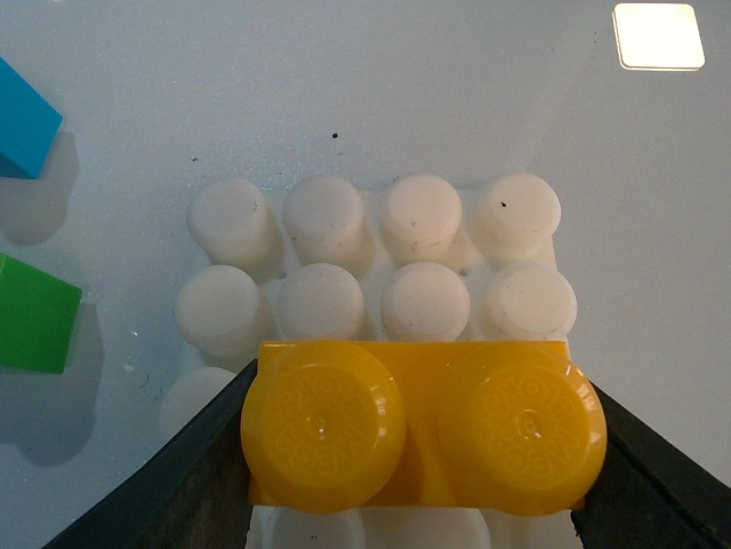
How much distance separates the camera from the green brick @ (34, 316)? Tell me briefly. The green brick @ (34, 316) appears at a camera distance of 14.0 centimetres.
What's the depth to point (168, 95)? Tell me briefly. The camera sees point (168, 95) at a depth of 19.7 centimetres.
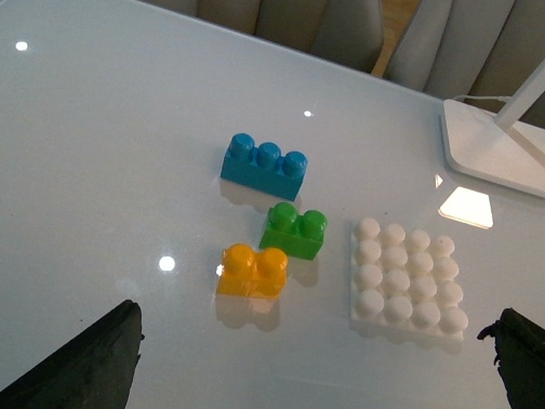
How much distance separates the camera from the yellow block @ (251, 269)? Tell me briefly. The yellow block @ (251, 269) appears at a camera distance of 39.9 centimetres.
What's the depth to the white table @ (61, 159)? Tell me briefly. The camera sees the white table @ (61, 159) at a depth of 49.7 centimetres.
